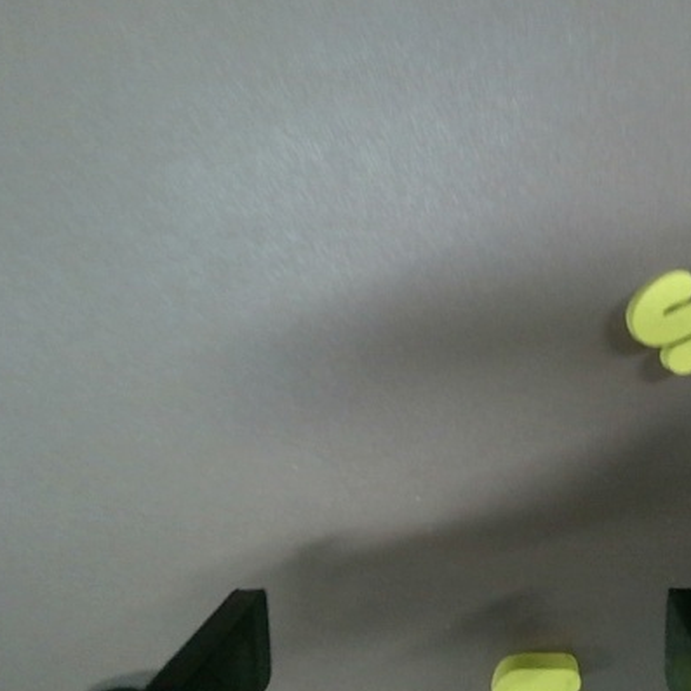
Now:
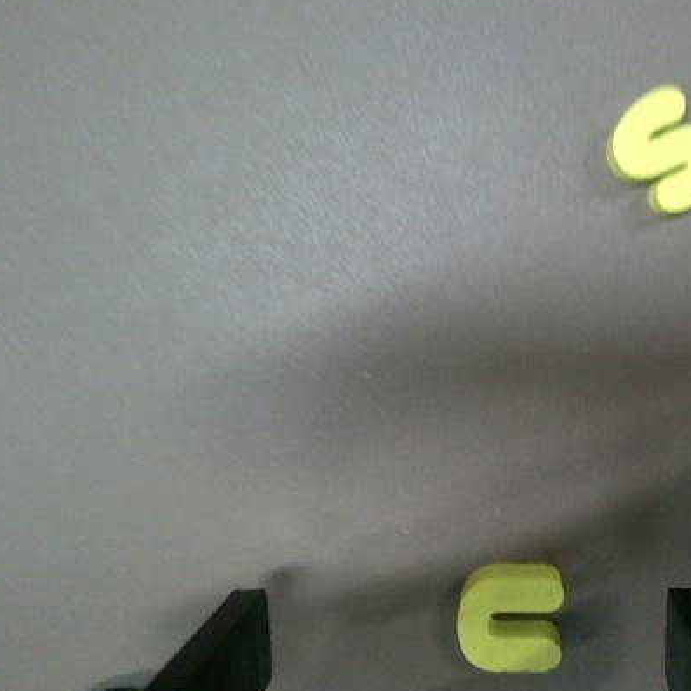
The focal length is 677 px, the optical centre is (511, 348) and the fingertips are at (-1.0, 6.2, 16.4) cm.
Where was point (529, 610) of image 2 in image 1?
out of view
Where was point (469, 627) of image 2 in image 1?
out of view
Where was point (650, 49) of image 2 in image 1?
[665, 233]
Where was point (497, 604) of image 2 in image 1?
[525, 690]
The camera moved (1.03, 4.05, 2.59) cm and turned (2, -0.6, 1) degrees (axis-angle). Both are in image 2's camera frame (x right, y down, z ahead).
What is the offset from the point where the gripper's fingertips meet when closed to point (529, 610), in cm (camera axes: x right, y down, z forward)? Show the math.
Match in image 1: out of view, so can't triangulate
Depth ≈ 15.2 cm
Right of the camera = (x − centre x) × depth ÷ focal length = (529 − 511) × 15.2 ÷ 677 = 0.4 cm
Down from the camera = (y − centre y) × depth ÷ focal length = (610 − 348) × 15.2 ÷ 677 = 5.9 cm
From the fingertips = (right, down, depth) − fingertips = (0.4, 5.9, 15.2) − (-1.0, 6.2, 16.4) = (1.4, -0.3, -1.2) cm
If I closed now, would that point be between the fingertips? yes
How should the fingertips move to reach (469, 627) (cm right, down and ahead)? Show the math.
Match in image 1: out of view, so can't triangulate
Depth ≈ 15.2 cm
Right of the camera = (x − centre x) × depth ÷ focal length = (469 − 511) × 15.2 ÷ 677 = -0.9 cm
Down from the camera = (y − centre y) × depth ÷ focal length = (627 − 348) × 15.2 ÷ 677 = 6.3 cm
From the fingertips = (right, down, depth) − fingertips = (-0.9, 6.3, 15.2) − (-1.0, 6.2, 16.4) = (0.1, 0.1, -1.2) cm
If I closed now, would that point be between the fingertips? yes
